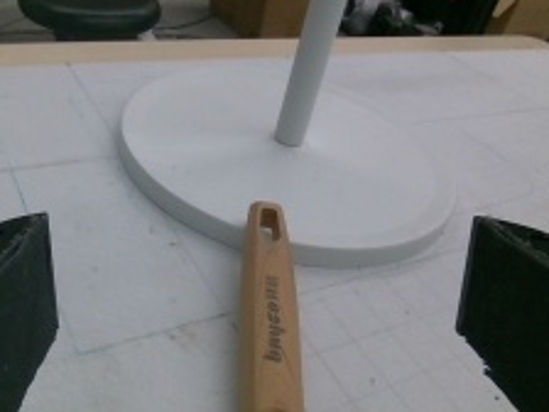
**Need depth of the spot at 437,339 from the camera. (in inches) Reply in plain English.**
The spot at 437,339 lies at roughly 9.4 inches from the camera.

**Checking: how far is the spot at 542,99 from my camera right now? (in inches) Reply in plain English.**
By my estimate, the spot at 542,99 is 21.1 inches from the camera.

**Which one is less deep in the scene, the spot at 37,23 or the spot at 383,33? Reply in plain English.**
The spot at 37,23 and the spot at 383,33 differ in depth, and the closer of them is the spot at 37,23.

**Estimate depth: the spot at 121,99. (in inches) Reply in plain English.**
The camera is separated from the spot at 121,99 by 13.8 inches.

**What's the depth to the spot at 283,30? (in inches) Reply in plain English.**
Seen from the camera, the spot at 283,30 lies at a depth of 90.2 inches.

